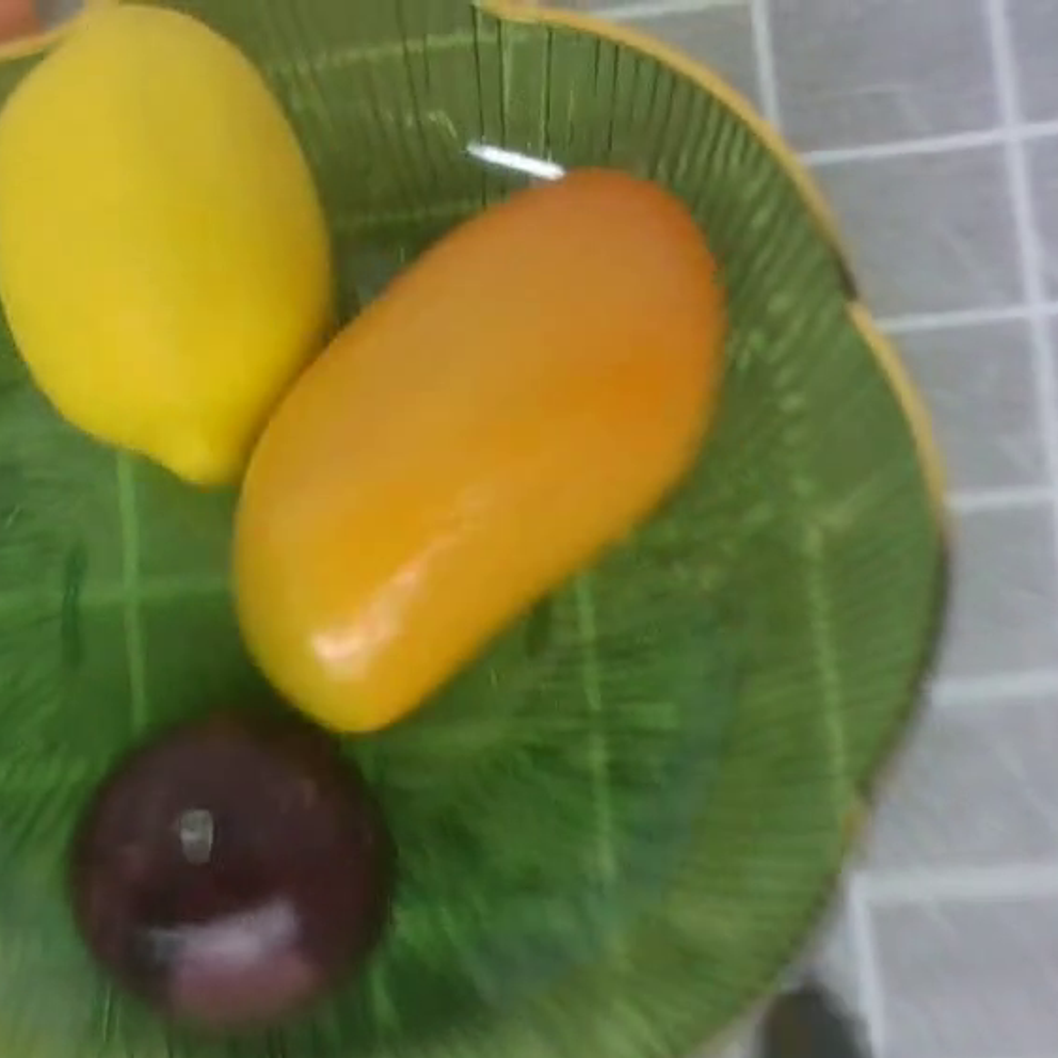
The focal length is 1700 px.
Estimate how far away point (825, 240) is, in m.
0.314
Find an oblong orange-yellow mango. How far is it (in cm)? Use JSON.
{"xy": [488, 426], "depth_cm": 29.7}
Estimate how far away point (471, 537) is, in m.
0.297
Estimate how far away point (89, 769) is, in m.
0.363
